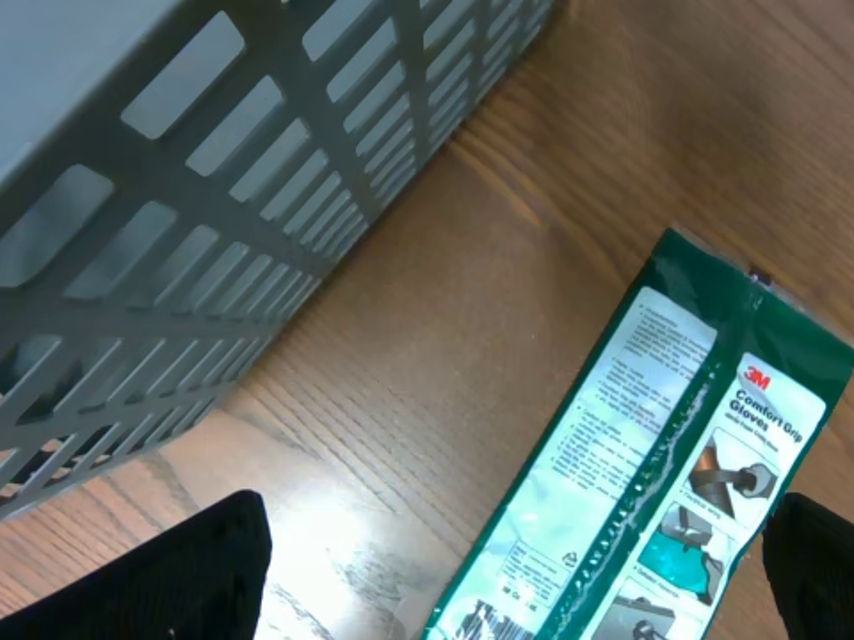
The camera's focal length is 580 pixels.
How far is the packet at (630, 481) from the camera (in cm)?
32.2
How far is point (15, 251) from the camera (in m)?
0.10
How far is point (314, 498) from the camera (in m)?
0.32
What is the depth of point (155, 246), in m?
0.13
